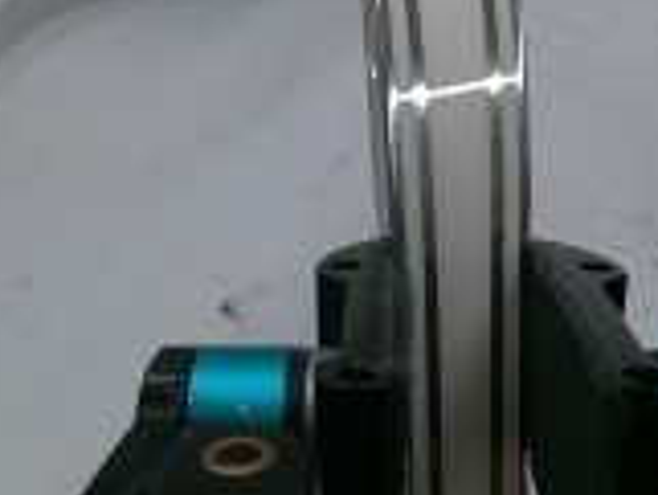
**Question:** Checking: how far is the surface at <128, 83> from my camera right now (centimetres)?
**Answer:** 27.5 cm

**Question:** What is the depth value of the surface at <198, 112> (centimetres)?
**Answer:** 26.7 cm

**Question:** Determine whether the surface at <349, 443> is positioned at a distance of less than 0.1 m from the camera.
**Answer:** yes

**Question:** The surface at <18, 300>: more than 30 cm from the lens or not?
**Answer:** no

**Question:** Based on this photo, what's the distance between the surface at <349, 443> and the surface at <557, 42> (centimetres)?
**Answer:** 22.5 cm

